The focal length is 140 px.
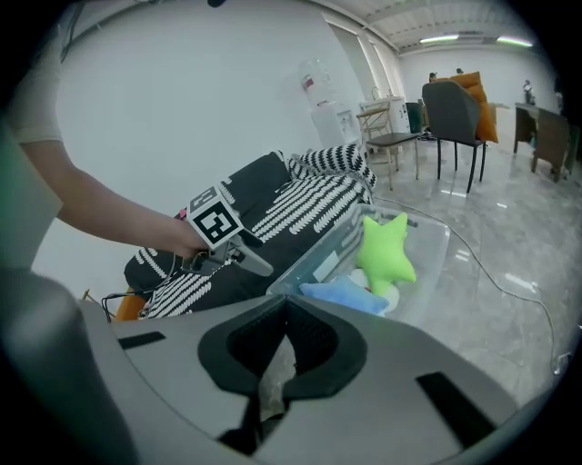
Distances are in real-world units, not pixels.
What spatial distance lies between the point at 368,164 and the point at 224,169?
5.639 feet

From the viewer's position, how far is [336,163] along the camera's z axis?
2.370ft

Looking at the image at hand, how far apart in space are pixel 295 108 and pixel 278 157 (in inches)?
22.62

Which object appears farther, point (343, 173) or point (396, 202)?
point (396, 202)

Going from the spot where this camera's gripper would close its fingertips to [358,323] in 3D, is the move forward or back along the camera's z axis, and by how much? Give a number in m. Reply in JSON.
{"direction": "back", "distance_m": 0.044}

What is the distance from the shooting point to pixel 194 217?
0.185m

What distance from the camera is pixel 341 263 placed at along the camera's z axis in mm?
703

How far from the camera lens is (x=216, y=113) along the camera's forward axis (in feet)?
2.526

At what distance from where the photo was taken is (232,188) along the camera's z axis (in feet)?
3.016

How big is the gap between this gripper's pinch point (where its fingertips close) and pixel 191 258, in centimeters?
22.0

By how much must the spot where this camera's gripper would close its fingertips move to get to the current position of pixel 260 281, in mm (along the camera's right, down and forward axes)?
(-99, 138, 404)

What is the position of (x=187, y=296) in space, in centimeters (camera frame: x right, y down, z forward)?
(-45.4, 29.7, 51.9)

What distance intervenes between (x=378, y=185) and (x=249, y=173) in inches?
46.69

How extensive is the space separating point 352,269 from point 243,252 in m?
0.671

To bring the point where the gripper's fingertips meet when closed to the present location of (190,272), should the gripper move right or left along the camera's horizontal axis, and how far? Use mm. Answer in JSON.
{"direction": "left", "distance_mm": 182}

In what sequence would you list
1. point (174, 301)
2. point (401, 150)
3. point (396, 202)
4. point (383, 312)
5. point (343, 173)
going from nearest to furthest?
1. point (383, 312)
2. point (174, 301)
3. point (343, 173)
4. point (396, 202)
5. point (401, 150)

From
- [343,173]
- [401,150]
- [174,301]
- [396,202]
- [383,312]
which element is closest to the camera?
[383,312]

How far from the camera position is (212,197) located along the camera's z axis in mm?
196

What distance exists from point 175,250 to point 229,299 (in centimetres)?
34.1

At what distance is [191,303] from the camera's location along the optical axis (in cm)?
47.9

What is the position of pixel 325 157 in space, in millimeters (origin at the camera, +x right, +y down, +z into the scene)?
(216, -433, 758)

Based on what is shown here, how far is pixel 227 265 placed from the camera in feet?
1.883

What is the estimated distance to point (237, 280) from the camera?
50.4cm

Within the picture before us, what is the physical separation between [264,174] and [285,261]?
2.404 ft

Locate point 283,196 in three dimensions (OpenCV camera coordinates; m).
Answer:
(-0.033, -0.219, 0.880)

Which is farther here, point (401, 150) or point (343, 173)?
point (401, 150)

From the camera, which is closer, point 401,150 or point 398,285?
point 398,285
